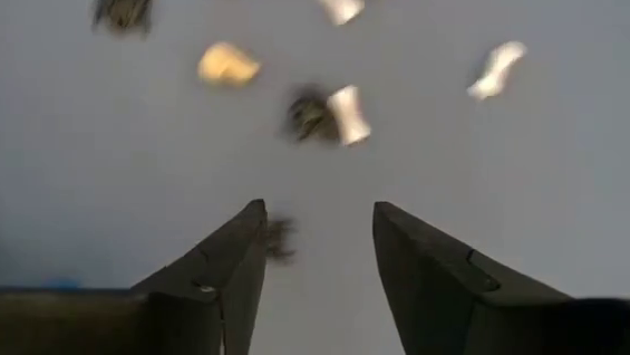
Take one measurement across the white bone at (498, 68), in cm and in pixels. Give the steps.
Physical size ≈ 3.3 cm
Endpoints: (479, 99), (515, 42)
Apparent size = √((515 − 479)² + (99 − 42)²) = 67 px
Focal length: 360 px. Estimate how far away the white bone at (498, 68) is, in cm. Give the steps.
Depth = focal length × physical size ÷ apparent size = 360 × 3.3 ÷ 67 = 17.7 cm
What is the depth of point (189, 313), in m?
0.047
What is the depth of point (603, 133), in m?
0.179
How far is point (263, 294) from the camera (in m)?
0.181
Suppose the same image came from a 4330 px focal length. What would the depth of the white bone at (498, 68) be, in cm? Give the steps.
Depth = focal length × physical size ÷ apparent size = 4330 × 3.3 ÷ 67 = 213.3 cm
